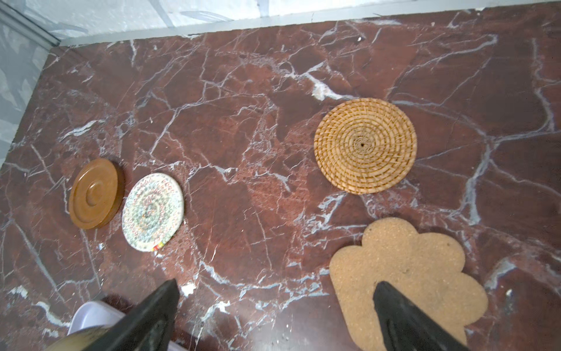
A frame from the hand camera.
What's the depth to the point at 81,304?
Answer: About 29.8 cm
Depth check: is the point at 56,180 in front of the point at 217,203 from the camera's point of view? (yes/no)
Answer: No
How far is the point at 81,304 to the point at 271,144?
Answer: About 36.5 cm
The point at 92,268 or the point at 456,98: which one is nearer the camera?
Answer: The point at 456,98
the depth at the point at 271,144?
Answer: About 26.2 cm
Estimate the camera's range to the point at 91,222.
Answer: About 31.1 cm
